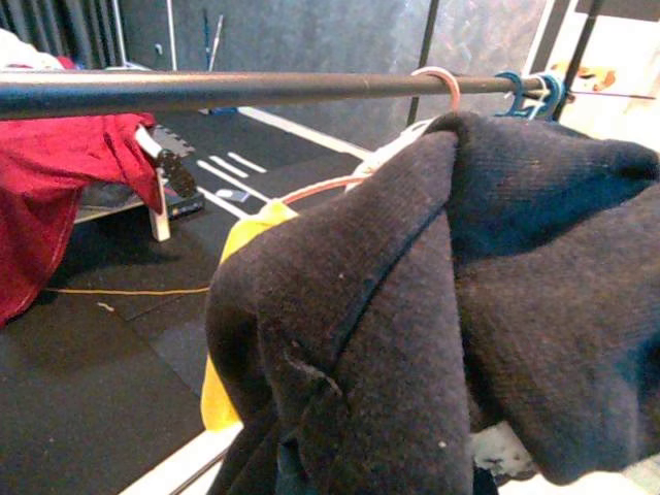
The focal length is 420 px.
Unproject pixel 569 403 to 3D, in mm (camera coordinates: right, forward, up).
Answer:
(38, 66, -26)

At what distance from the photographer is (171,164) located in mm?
1032

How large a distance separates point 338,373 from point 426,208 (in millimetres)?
30

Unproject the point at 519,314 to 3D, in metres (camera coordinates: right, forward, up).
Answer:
(0.033, 0.072, -0.012)

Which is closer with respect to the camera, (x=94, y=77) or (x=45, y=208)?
(x=94, y=77)

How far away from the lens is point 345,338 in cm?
6.7

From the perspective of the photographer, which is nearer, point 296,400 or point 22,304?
point 296,400

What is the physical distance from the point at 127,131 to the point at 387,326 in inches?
45.02

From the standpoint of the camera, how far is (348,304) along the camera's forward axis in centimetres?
6.7

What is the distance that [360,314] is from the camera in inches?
2.63

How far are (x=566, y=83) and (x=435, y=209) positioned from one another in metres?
0.806

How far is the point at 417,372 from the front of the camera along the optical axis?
0.204 ft

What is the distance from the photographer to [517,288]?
0.247 ft

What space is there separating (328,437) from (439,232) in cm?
3.6

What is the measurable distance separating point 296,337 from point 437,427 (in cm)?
2.6

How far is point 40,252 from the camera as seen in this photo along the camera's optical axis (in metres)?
0.986

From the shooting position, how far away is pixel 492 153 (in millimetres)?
77

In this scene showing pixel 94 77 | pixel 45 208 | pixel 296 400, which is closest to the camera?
pixel 296 400

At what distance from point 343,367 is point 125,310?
1.103 m

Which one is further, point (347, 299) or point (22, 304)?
point (22, 304)

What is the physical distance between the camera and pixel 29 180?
0.974 meters

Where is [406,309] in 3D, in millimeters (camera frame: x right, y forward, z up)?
(12, 64, -10)

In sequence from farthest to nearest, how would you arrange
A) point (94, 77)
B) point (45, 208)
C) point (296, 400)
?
point (45, 208) > point (94, 77) > point (296, 400)
